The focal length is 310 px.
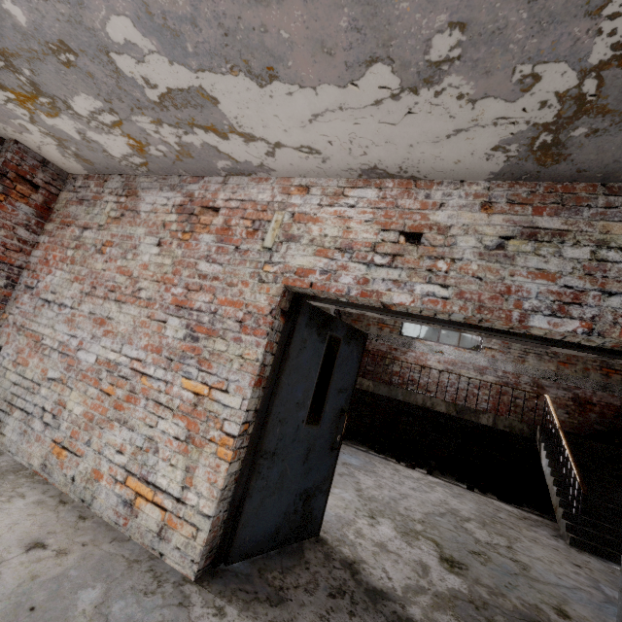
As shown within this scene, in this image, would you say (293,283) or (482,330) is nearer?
(482,330)

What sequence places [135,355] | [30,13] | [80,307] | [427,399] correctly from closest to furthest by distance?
[30,13]
[135,355]
[80,307]
[427,399]

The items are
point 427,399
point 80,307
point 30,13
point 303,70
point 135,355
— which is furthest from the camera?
point 427,399

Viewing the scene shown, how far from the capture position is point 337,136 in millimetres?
2191

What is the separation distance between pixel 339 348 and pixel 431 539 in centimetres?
283

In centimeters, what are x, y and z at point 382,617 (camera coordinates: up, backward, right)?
(-228, -231, 53)

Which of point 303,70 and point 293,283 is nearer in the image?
point 303,70

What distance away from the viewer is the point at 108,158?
11.3ft

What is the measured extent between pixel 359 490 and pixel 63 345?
450cm

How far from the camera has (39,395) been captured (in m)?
3.17

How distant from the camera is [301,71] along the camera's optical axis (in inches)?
70.3

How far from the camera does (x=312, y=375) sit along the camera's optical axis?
2.94m

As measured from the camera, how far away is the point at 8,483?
2.63m

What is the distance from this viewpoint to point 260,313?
2.54 m

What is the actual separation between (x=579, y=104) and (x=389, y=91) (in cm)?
94

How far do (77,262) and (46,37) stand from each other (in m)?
2.15

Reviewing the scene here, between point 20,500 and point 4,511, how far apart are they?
0.18 m

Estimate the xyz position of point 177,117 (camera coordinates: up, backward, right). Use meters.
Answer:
(1.53, -2.46, -1.06)

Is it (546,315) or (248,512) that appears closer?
(546,315)

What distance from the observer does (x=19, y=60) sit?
2330mm

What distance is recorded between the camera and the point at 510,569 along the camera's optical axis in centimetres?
369

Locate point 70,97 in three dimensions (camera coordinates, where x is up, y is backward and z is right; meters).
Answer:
(1.78, -2.59, -2.00)

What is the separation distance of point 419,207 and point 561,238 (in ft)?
2.97
